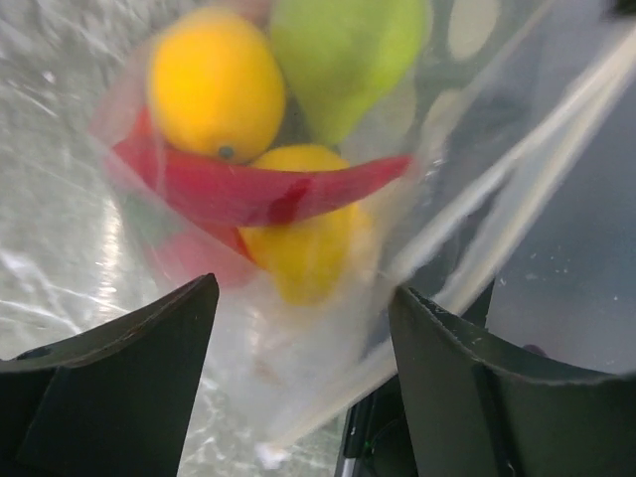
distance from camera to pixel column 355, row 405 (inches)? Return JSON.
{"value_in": 13.8}
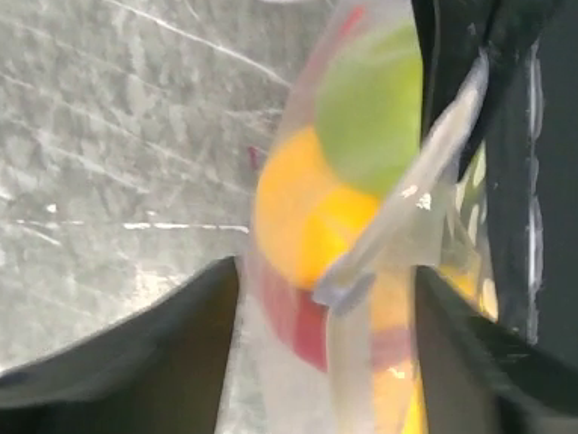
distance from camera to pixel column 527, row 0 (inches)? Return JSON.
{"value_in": 4.3}
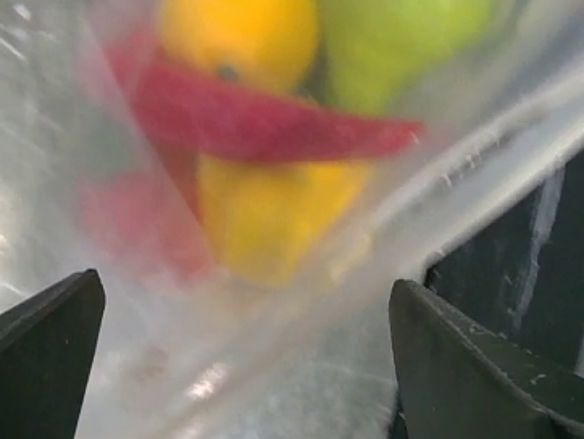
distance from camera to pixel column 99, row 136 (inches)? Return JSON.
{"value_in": 12.8}
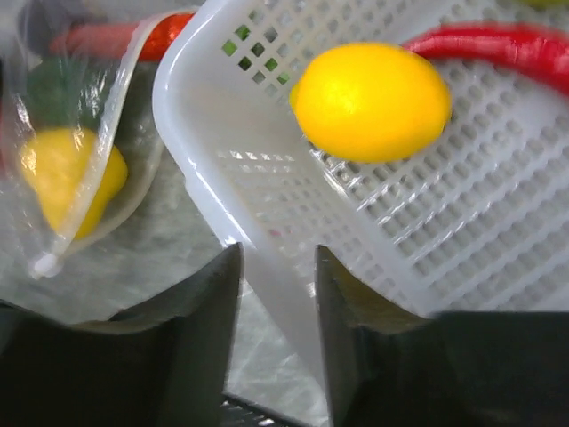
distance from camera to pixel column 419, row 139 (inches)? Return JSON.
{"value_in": 7.1}
